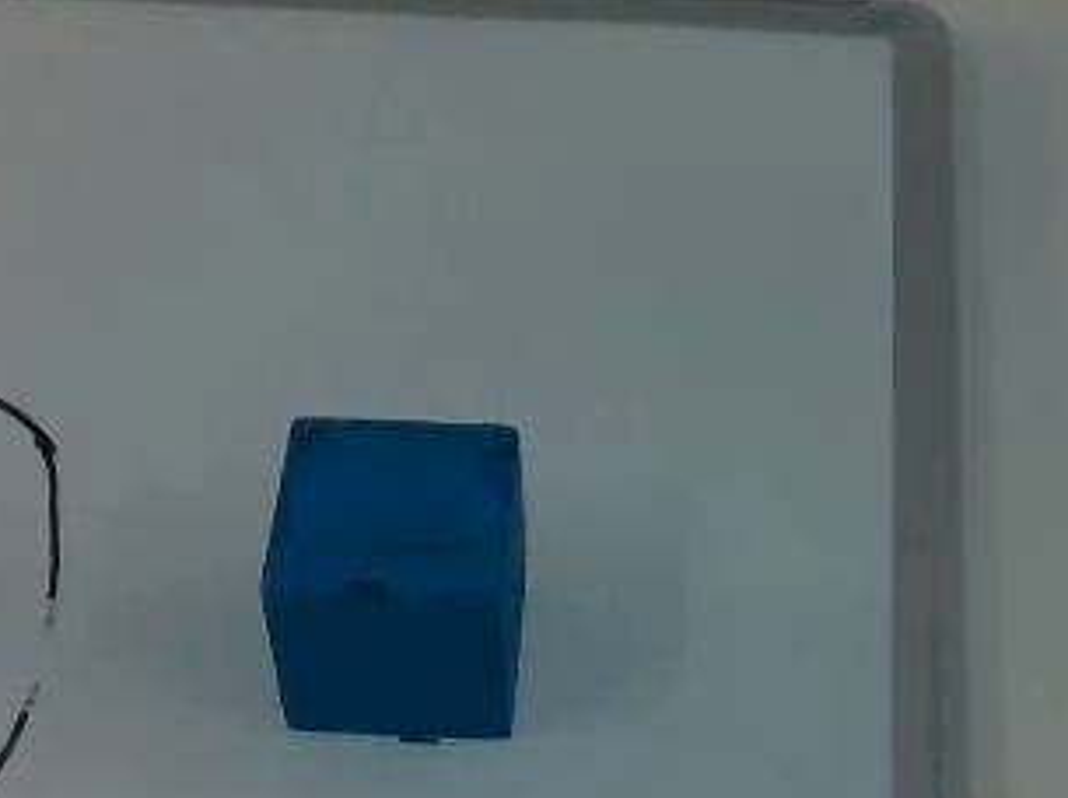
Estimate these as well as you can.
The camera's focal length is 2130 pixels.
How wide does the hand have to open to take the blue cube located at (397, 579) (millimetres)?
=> The physical width of the blue cube located at (397, 579) comes out to 53 millimetres.
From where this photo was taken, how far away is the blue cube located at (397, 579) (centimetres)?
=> From where the picture was taken, the blue cube located at (397, 579) is about 42.6 centimetres away.
